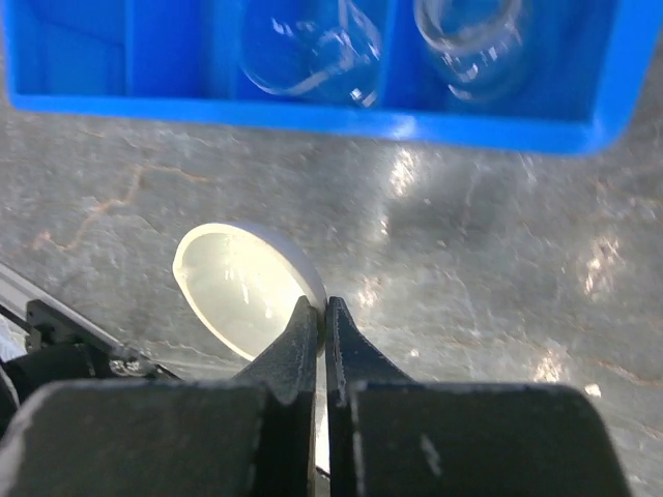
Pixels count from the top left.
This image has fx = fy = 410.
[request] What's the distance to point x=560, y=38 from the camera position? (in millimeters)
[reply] Approximately 195 mm.
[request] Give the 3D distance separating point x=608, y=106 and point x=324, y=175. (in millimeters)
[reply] My estimate is 167 mm.
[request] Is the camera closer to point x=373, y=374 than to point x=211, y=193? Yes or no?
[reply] Yes
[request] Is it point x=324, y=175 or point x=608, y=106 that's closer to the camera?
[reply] Point x=608, y=106 is in front.
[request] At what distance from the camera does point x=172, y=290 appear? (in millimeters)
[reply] Point x=172, y=290 sits about 349 mm away.
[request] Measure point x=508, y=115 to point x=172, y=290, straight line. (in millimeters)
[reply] It comes to 287 mm.
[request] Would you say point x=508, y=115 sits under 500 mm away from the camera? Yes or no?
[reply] Yes
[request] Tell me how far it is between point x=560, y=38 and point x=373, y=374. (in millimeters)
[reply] Roughly 201 mm.
